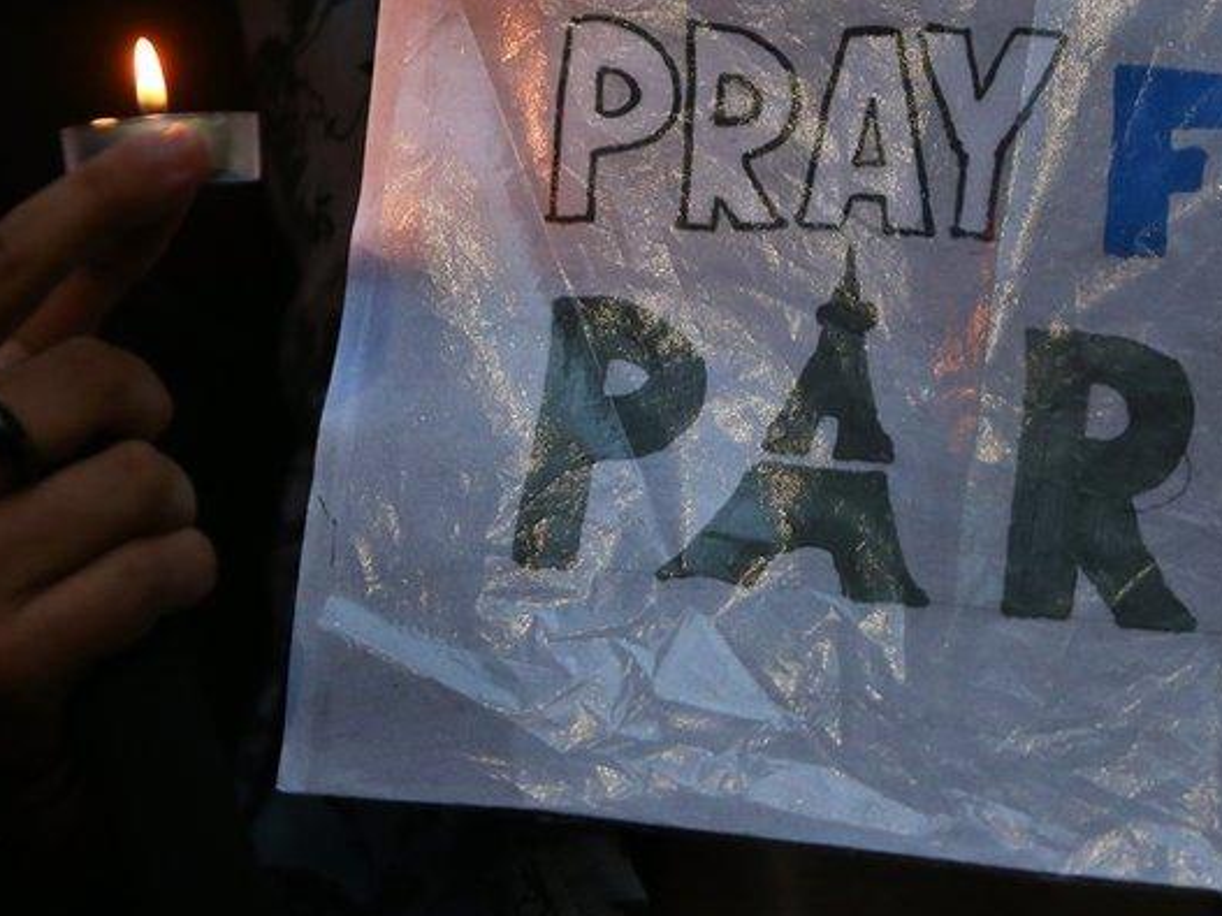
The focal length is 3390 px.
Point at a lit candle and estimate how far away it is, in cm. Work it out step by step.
Position in the image: (156, 119)
Edge pixels: (63, 128), (256, 140)
Size in the image = sqrt((256 - 63)^2 + (140 - 128)^2) = 193 px
True size ≈ 3.7 cm
Distance = focal length * true size / size in the image = 3390 * 3.7 / 193 = 65.0 cm
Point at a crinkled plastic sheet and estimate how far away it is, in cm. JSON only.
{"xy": [968, 680], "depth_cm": 68.0}
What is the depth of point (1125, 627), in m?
0.681
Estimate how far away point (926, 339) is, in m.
0.687
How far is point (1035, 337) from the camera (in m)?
0.686
